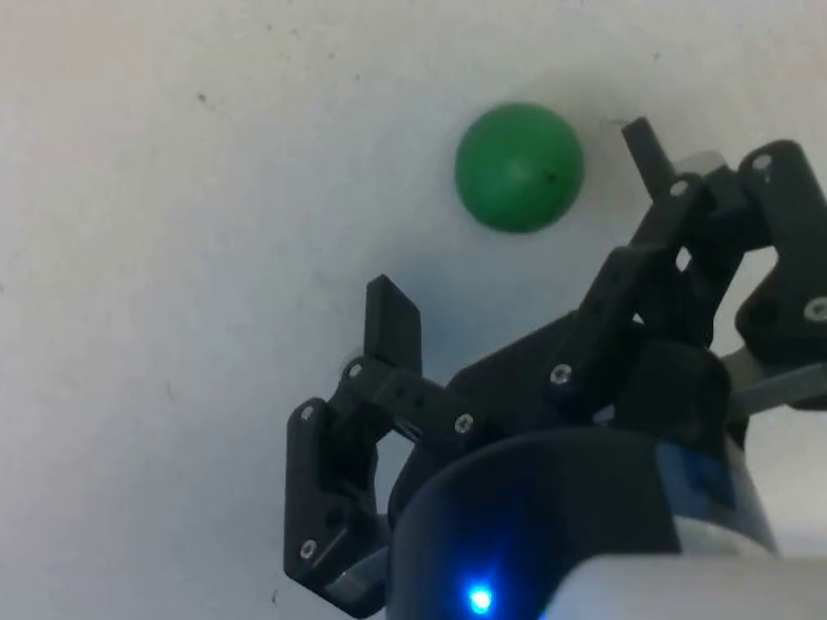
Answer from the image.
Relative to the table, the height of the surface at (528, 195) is 4.0 cm.
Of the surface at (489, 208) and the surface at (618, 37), the surface at (618, 37) is lower.
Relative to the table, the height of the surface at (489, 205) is 3.6 cm.
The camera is 26.6 cm above the table.
